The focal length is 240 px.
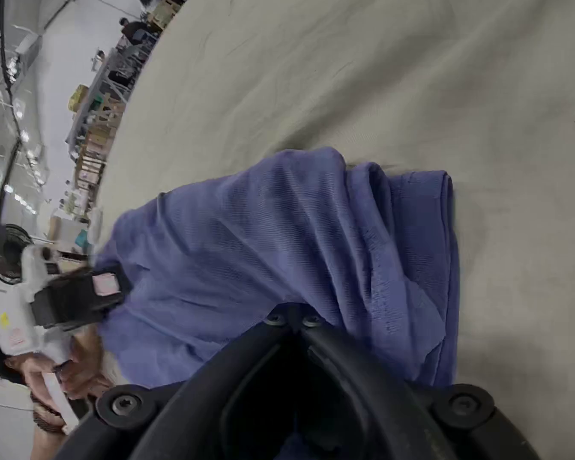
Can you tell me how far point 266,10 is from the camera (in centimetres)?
24.6

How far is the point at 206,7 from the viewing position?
0.489m

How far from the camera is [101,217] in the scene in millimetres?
684

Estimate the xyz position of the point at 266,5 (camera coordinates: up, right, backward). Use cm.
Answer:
(32.3, -3.4, -25.0)

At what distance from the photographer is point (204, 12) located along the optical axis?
0.484 m

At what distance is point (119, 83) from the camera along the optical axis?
5.155 meters

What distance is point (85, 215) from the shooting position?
11.088ft

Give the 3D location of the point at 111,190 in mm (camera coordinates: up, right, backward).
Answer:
(110, -581, -660)

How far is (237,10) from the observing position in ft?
1.036

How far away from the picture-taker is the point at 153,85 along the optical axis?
1.975 ft

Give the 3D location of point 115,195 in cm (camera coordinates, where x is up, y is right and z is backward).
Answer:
(8.7, -50.7, -59.8)

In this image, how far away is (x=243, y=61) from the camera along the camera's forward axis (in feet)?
0.825
